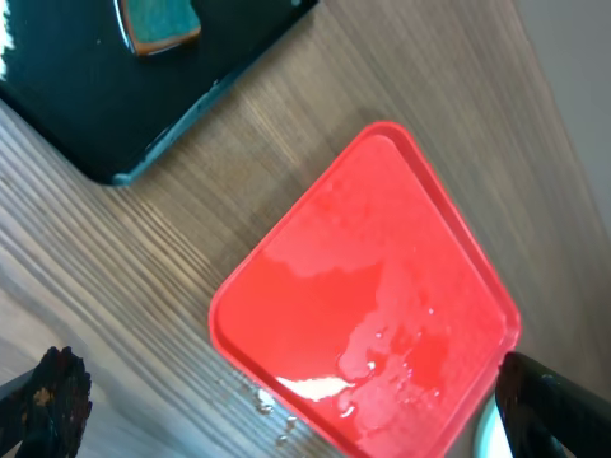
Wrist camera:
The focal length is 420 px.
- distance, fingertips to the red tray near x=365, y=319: 15in.
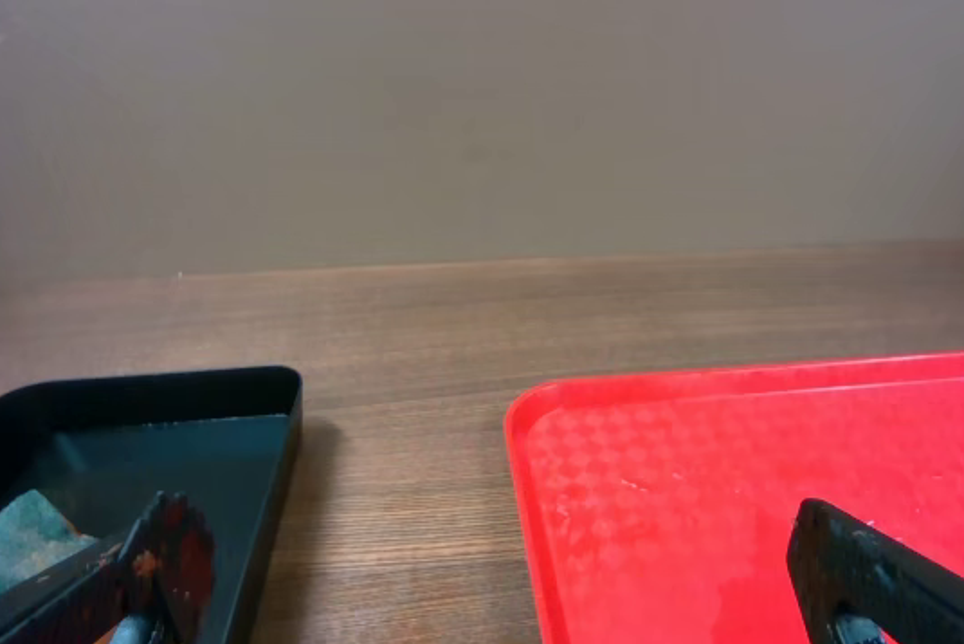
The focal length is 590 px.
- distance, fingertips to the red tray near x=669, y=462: 11in.
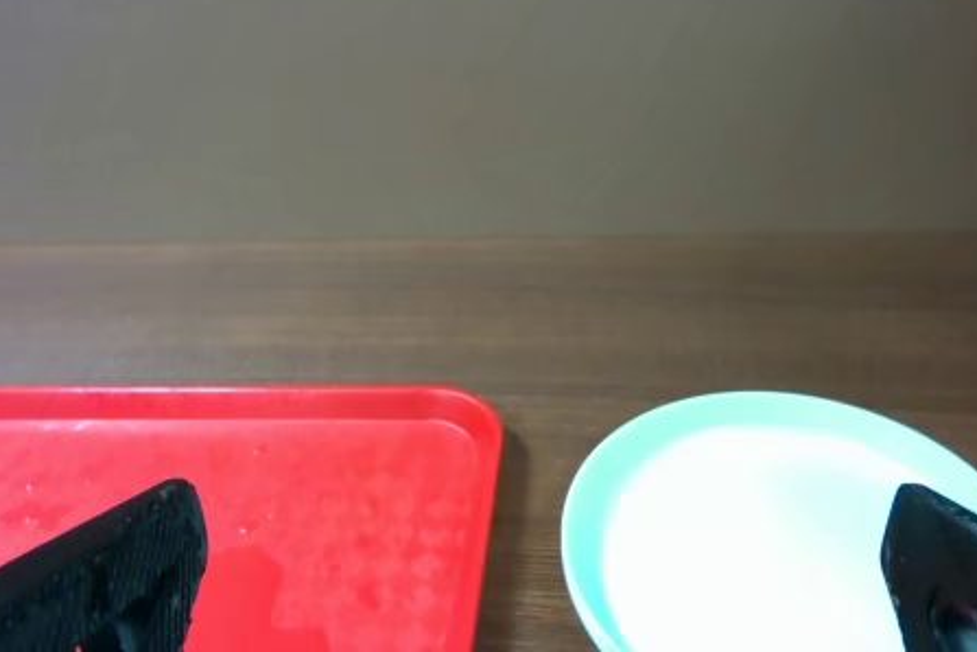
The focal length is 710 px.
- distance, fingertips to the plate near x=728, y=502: 11in.
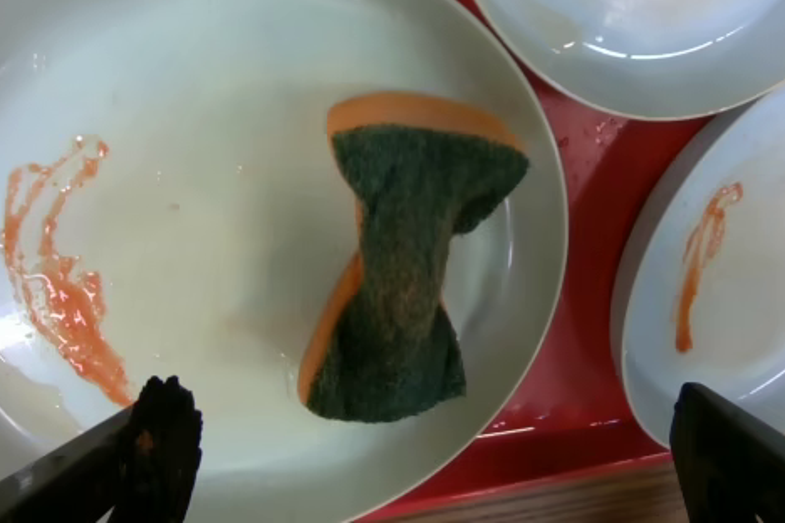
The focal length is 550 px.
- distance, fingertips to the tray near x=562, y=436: 7in.
